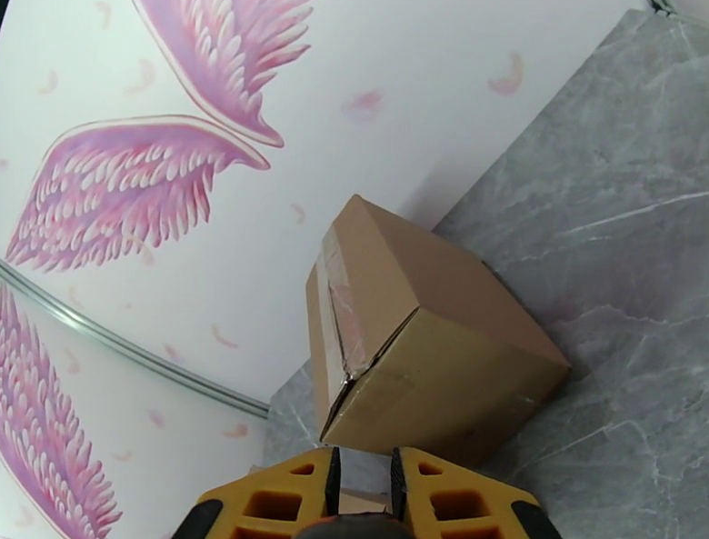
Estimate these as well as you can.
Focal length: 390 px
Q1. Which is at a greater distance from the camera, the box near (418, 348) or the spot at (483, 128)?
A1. spot at (483, 128)

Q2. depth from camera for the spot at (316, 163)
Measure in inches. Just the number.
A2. 21.3

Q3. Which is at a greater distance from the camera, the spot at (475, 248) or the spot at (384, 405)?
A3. spot at (475, 248)

